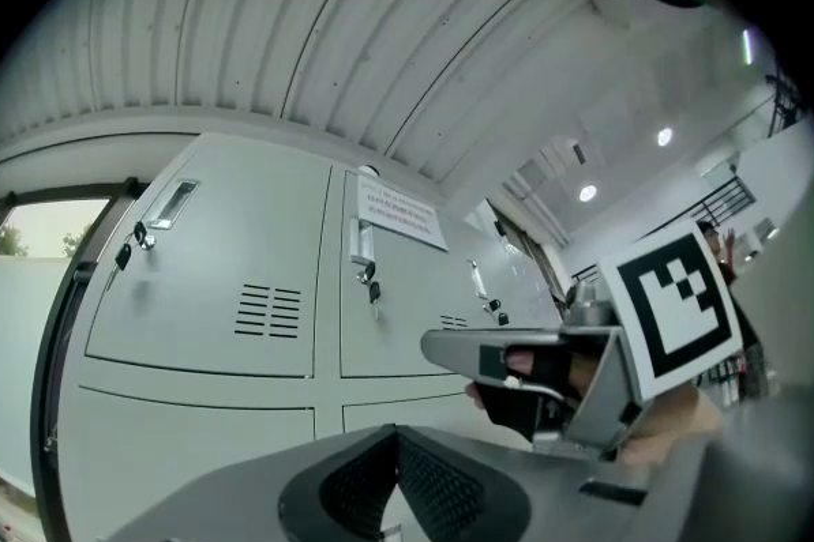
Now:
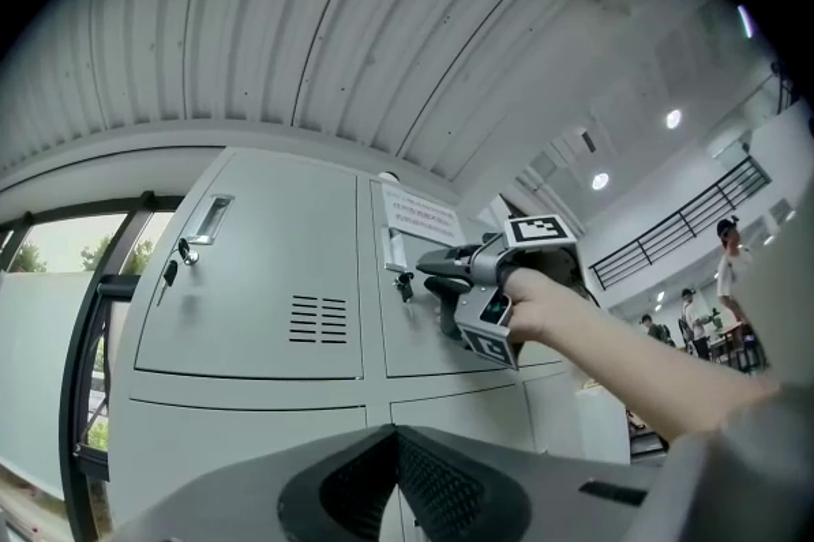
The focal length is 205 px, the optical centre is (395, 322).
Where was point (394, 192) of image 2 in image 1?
[371, 185]
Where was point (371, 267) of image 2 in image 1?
[334, 259]
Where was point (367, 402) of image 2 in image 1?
[316, 404]
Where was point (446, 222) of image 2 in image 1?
[423, 218]
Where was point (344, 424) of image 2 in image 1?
[289, 425]
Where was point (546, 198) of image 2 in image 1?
[533, 207]
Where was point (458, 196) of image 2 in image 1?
[445, 199]
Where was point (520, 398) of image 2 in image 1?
hidden
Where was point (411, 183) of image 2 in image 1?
[394, 180]
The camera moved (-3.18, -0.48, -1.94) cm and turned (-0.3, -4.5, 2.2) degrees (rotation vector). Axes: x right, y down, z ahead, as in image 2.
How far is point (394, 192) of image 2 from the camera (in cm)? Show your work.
Same point in image 1: (371, 185)
Lens distortion: too large to triangulate
Depth by eye ≈ 42.3 cm
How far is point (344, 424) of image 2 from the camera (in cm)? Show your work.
Same point in image 1: (289, 425)
Lens distortion: too large to triangulate
Depth by eye ≈ 20.9 cm
